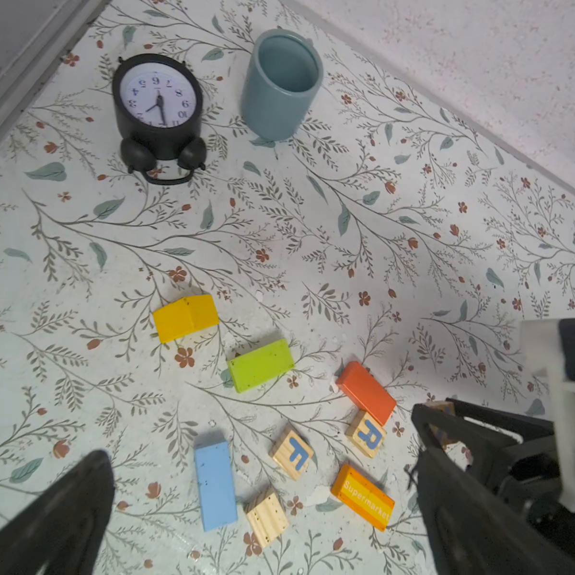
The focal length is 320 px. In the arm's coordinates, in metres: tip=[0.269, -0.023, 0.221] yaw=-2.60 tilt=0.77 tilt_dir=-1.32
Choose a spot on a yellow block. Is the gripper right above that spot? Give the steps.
Yellow block: at (191, 314)
Spot straight below the gripper: (202, 407)
Offset right in the picture: about -0.016 m
Offset up in the picture: about 0.075 m
Picture right, in the arm's axes = (cos(yaw), sin(yaw)) = (cos(-2.60), sin(-2.60)) = (-0.857, -0.516)
Picture up, in the arm's axes = (-sin(yaw), cos(yaw)) = (0.516, -0.857)
Move = offset right * picture right + offset up * picture up = -0.016 * (-0.857, -0.516) + 0.075 * (0.516, -0.857) = (0.052, -0.056) m
Target = tip + move = (0.269, -0.023) + (0.052, -0.056) = (0.321, -0.079) m
Distance to move = sqrt(0.052^2 + (-0.056)^2) = 0.076 m
Lined up (within 0.02 m)? 0.076 >= 0.02, so no
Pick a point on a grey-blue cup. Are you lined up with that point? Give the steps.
Grey-blue cup: at (284, 68)
Spot straight below the gripper: (202, 407)
Offset right in the picture: about 0.069 m
Offset up in the picture: about 0.332 m
Picture right, in the arm's axes = (cos(yaw), sin(yaw)) = (cos(-2.60), sin(-2.60)) = (-0.857, -0.516)
Picture up, in the arm's axes = (-sin(yaw), cos(yaw)) = (0.516, -0.857)
Move = offset right * picture right + offset up * picture up = 0.069 * (-0.857, -0.516) + 0.332 * (0.516, -0.857) = (0.112, -0.320) m
Target = tip + move = (0.269, -0.023) + (0.112, -0.320) = (0.381, -0.343) m
Distance to move = sqrt(0.112^2 + (-0.320)^2) = 0.339 m
Lined up (within 0.02 m)? 0.339 >= 0.02, so no
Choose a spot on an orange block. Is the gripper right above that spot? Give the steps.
Orange block: at (358, 384)
Spot straight below the gripper: (202, 407)
Offset right in the picture: about 0.155 m
Offset up in the picture: about 0.017 m
Picture right, in the arm's axes = (cos(yaw), sin(yaw)) = (cos(-2.60), sin(-2.60)) = (-0.857, -0.516)
Picture up, in the arm's axes = (-sin(yaw), cos(yaw)) = (0.516, -0.857)
Move = offset right * picture right + offset up * picture up = 0.155 * (-0.857, -0.516) + 0.017 * (0.516, -0.857) = (-0.124, -0.095) m
Target = tip + move = (0.269, -0.023) + (-0.124, -0.095) = (0.145, -0.118) m
Distance to move = sqrt((-0.124)^2 + (-0.095)^2) = 0.156 m
Lined up (within 0.02 m)? 0.156 >= 0.02, so no
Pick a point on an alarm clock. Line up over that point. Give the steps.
Alarm clock: at (156, 90)
Spot straight below the gripper: (202, 407)
Offset right in the picture: about -0.061 m
Offset up in the picture: about 0.286 m
Picture right, in the arm's axes = (cos(yaw), sin(yaw)) = (cos(-2.60), sin(-2.60)) = (-0.857, -0.516)
Picture up, in the arm's axes = (-sin(yaw), cos(yaw)) = (0.516, -0.857)
Move = offset right * picture right + offset up * picture up = -0.061 * (-0.857, -0.516) + 0.286 * (0.516, -0.857) = (0.200, -0.214) m
Target = tip + move = (0.269, -0.023) + (0.200, -0.214) = (0.469, -0.237) m
Distance to move = sqrt(0.200^2 + (-0.214)^2) = 0.293 m
Lined up before the move (within 0.02 m)? 0.293 >= 0.02, so no
